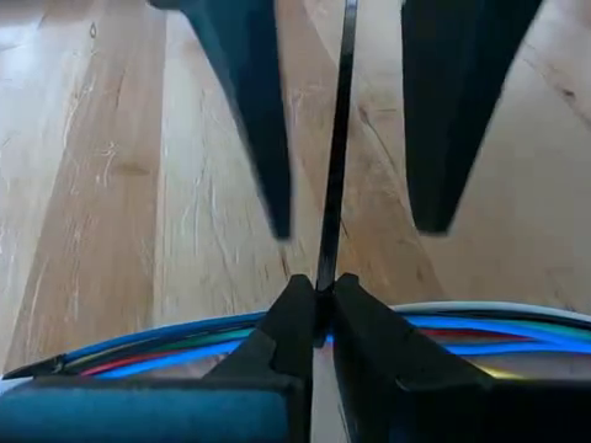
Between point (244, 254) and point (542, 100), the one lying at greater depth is point (542, 100).
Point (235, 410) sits 3.4 centimeters from the camera.
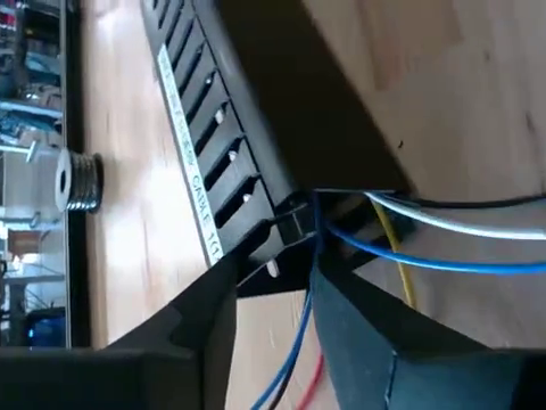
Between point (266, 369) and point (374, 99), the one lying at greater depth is point (266, 369).
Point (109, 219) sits 36.0 centimeters from the camera.
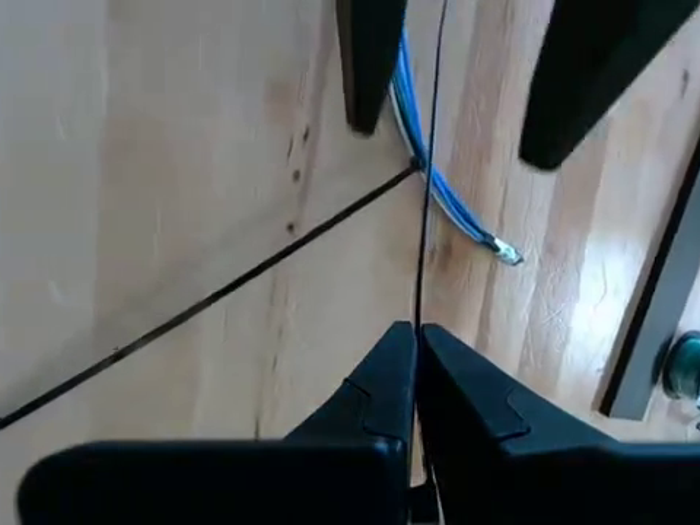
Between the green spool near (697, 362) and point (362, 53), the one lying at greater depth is the green spool near (697, 362).
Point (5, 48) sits 18.2 centimeters from the camera.
